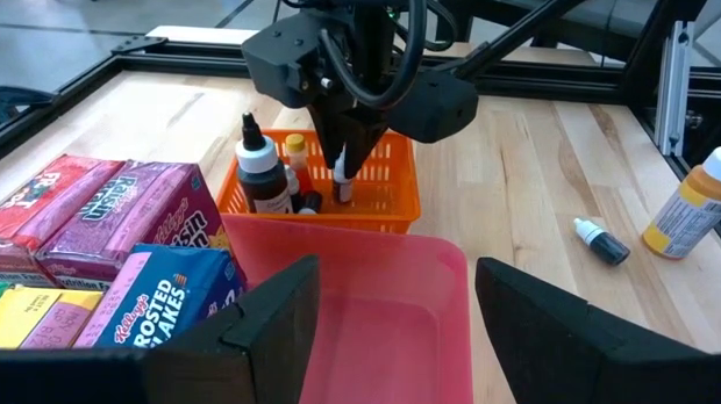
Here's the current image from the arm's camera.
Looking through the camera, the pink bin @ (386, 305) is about 280 millimetres away.
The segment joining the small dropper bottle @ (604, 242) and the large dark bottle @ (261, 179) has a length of 278 millimetres.
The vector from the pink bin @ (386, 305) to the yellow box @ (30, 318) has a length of 203 millimetres.
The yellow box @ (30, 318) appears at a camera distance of 135 millimetres.
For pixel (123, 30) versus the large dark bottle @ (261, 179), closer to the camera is the large dark bottle @ (261, 179).
